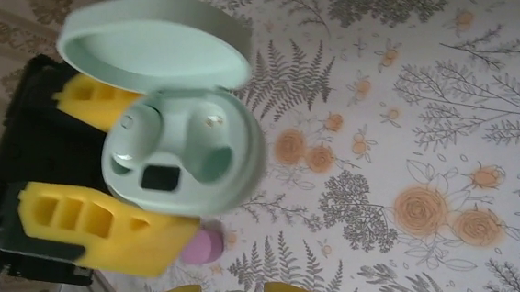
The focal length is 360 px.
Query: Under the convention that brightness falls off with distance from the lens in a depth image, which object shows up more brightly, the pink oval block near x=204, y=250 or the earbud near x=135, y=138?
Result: the earbud
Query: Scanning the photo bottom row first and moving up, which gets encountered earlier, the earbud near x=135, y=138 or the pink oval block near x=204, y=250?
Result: the pink oval block
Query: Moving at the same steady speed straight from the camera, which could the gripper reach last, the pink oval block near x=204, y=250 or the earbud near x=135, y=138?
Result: the pink oval block
